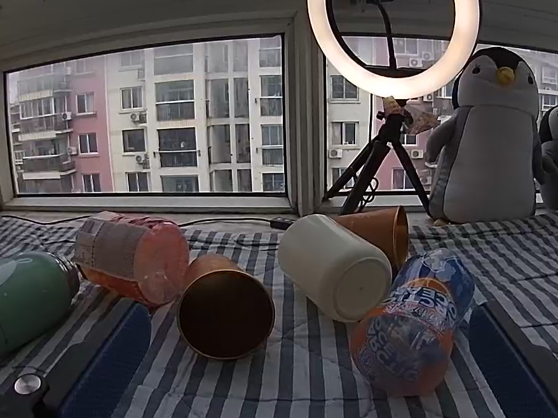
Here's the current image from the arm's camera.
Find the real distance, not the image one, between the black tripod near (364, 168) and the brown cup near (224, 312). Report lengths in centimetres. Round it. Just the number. 33
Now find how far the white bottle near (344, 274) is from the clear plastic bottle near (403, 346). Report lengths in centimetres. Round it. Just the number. 10
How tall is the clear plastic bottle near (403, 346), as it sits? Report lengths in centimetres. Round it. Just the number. 6
